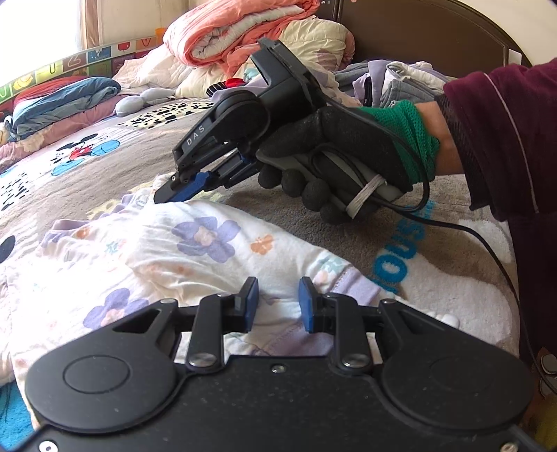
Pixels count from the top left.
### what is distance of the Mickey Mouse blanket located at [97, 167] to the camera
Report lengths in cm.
~38.3 cm

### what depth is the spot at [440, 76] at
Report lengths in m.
~0.484 m

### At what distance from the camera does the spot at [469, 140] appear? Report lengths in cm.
~13.9 cm

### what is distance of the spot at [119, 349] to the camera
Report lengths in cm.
~5.6 cm

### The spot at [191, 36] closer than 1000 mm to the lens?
yep

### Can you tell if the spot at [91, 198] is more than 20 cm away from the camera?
yep

